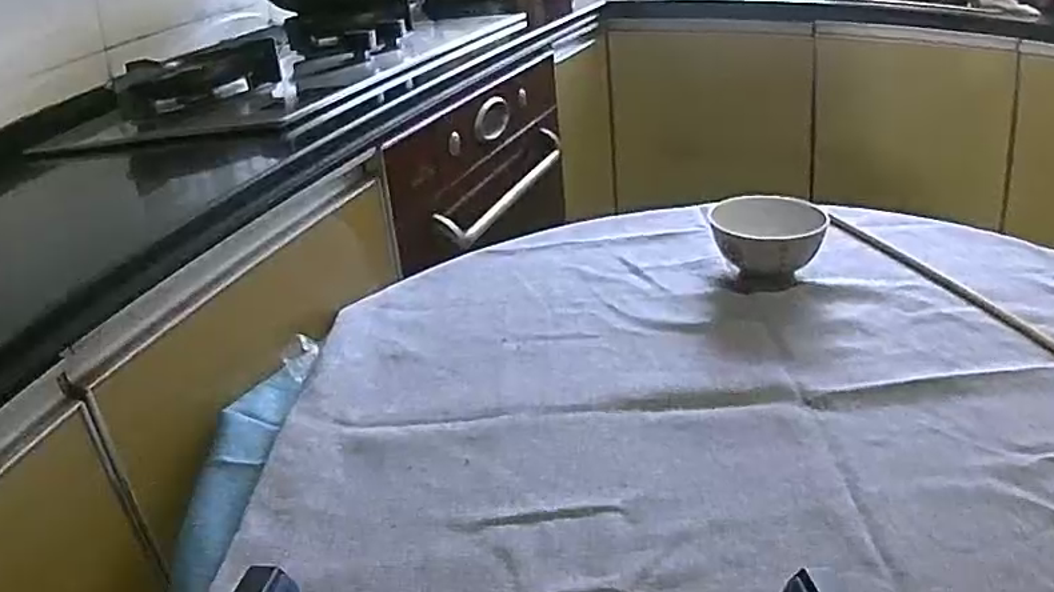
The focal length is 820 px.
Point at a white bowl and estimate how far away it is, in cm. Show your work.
Location: (766, 238)
Edges: (715, 242), (822, 242)
Apparent span = 822 - 715 = 107 px
Physical span: about 9.9 cm
Depth = focal length * physical span / apparent span = 820 * 9.9 / 107 = 75.9 cm
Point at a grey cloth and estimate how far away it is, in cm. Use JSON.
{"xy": [670, 518], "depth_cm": 48.6}
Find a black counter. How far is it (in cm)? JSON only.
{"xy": [3, 251], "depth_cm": 55.9}
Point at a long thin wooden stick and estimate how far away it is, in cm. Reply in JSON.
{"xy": [1043, 343], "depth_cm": 61.1}
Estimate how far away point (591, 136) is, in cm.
155.6
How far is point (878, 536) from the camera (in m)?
0.451
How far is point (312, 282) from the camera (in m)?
0.717
